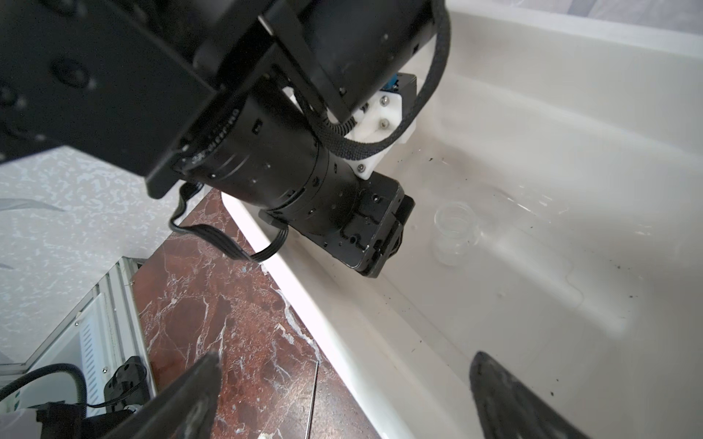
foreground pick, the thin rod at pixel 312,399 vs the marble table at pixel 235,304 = thin rod
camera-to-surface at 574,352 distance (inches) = 8.6
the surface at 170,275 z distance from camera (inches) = 17.8
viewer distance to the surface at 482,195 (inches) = 11.7
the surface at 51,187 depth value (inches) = 15.7
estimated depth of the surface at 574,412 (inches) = 8.1
